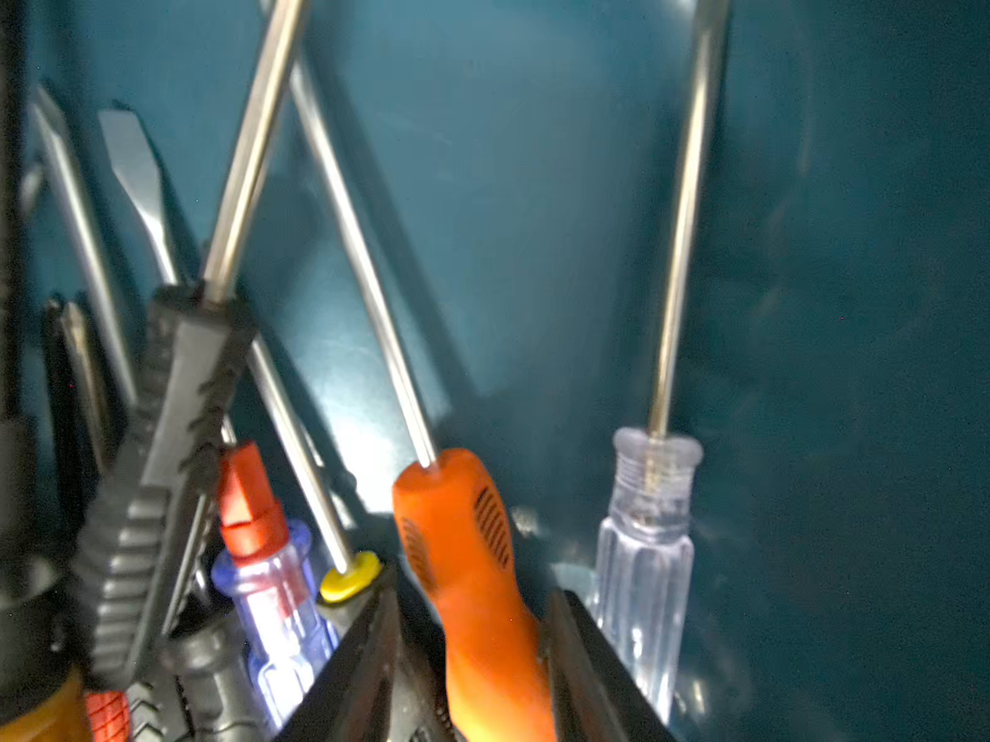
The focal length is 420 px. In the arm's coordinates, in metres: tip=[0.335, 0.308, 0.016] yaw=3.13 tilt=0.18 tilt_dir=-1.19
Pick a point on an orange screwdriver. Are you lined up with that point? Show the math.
Orange screwdriver: pixel (452, 537)
Spot straight below the gripper: (479, 613)
Gap right in the image ≈ -0.006 m
Gap up in the image ≈ 0.019 m
Image right, in the arm's axes = (cos(yaw), sin(yaw)) = (cos(3.13), sin(3.13)) = (-1.000, 0.012)
Image up, in the arm's axes = (-sin(yaw), cos(yaw)) = (-0.012, -1.000)
Move = gap right * image right + gap up * image up = -0.006 * (-1.000, 0.012) + 0.019 * (-0.012, -1.000) = (0.006, -0.019) m
Goal = tip + move = (0.335, 0.308) + (0.006, -0.019) = (0.341, 0.289) m
Distance to move = sqrt(0.006^2 + (-0.019)^2) = 0.01992 m
Lined up (within 0.02 m)? 0.01992 < 0.02, so yes
